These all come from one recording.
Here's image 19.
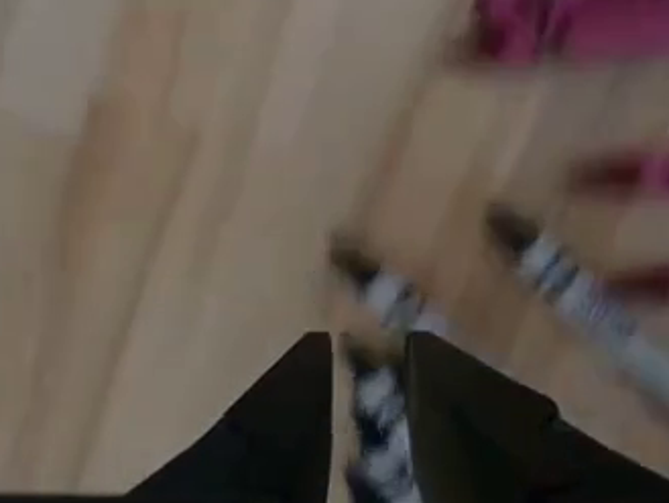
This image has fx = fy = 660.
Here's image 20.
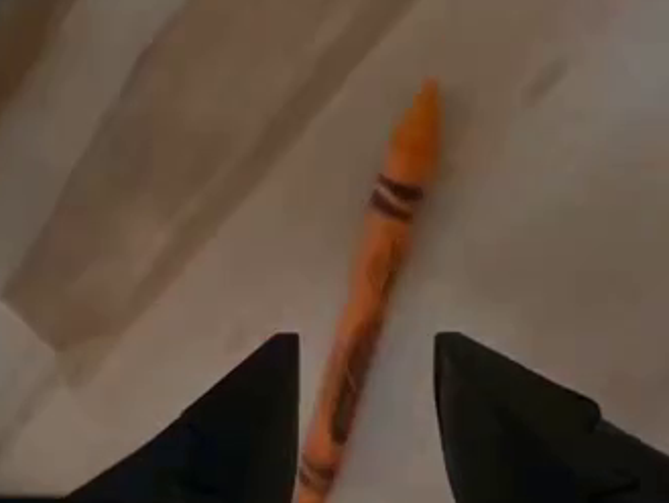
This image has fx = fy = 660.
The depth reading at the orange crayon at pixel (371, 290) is 12.5cm.
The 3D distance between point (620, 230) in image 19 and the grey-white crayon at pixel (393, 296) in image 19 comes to 5.0cm.
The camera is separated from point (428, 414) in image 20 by 13.3cm.
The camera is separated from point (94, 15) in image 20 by 12.5cm.
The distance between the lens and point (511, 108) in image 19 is 13.7cm.
